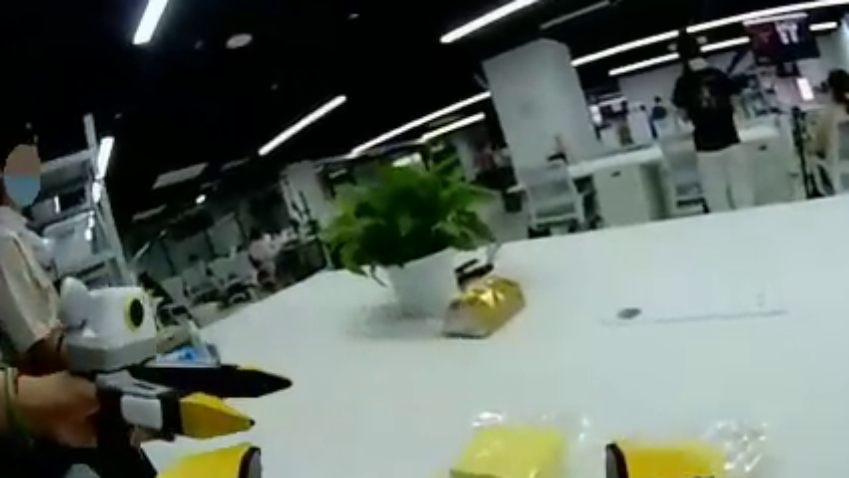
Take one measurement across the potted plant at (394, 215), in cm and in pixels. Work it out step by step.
Real size ≈ 24.4 cm
Edges: (358, 189), (453, 257)
Size in the image = sqrt((453 - 358)^2 + (257 - 189)^2) = 117 px
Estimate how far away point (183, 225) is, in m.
5.103
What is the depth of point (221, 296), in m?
5.017
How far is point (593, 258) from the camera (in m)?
0.950
